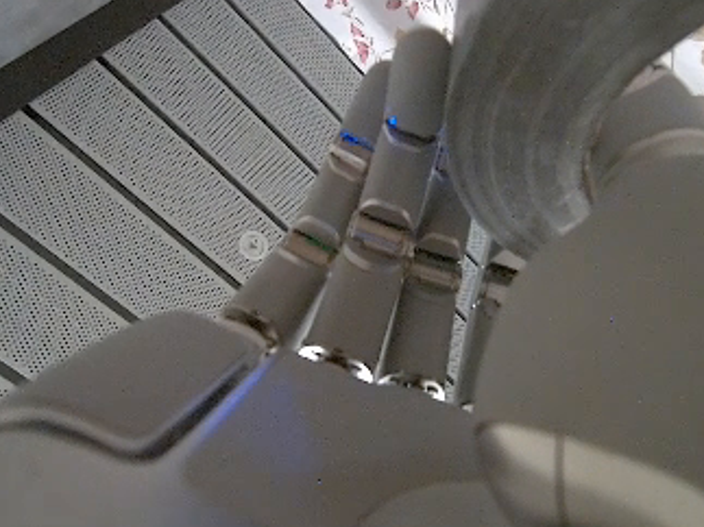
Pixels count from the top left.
further back: the spot at pixel [86, 46] or the spot at pixel [434, 11]: the spot at pixel [86, 46]
real distance the spot at pixel [365, 11] to the spot at pixel [227, 244]: 76 cm
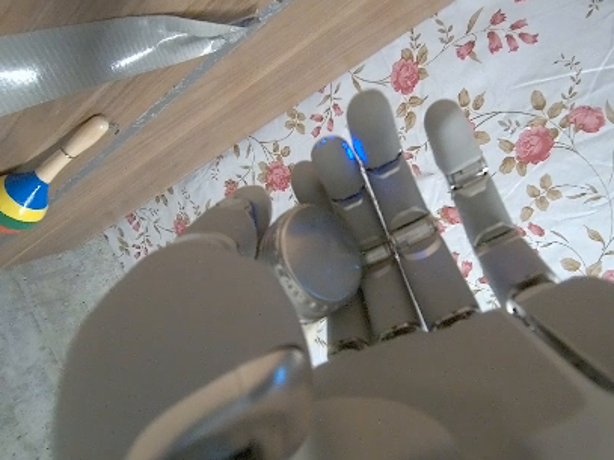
further back: the spot at pixel [450, 83] or the spot at pixel [56, 121]: the spot at pixel [450, 83]
real distance the spot at pixel [332, 15] to the spot at pixel [248, 44]: 10 cm
